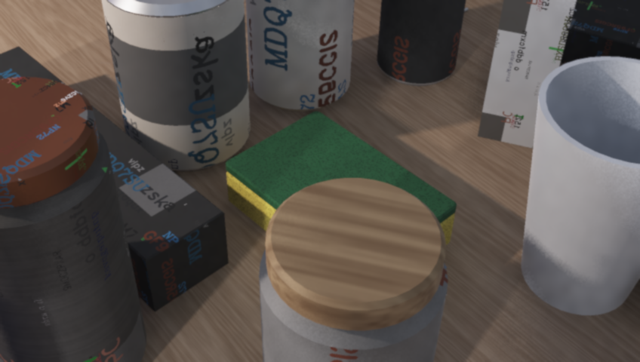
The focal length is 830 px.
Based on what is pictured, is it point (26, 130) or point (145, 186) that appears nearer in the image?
point (26, 130)

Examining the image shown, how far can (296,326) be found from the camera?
0.951 feet

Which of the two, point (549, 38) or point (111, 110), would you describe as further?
point (111, 110)

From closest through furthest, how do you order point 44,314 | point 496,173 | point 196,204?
1. point 44,314
2. point 196,204
3. point 496,173

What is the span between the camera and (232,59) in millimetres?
440

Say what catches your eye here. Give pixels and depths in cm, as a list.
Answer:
- cup (585, 187): 34.5 cm

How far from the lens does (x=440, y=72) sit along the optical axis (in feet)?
1.754

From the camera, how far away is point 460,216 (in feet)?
1.494

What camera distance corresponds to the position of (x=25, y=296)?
0.998 feet

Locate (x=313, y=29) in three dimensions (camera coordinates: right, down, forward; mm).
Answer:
(-4, -87, 475)

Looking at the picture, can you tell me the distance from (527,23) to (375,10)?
0.186m

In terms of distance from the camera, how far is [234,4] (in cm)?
42.3

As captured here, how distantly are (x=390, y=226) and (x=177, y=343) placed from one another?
0.465 feet

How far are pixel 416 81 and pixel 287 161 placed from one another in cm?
13.5

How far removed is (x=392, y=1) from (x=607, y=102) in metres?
0.164

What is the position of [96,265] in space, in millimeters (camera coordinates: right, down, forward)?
(-85, 32, 313)

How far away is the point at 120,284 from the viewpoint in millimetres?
334

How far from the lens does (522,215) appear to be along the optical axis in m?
0.457
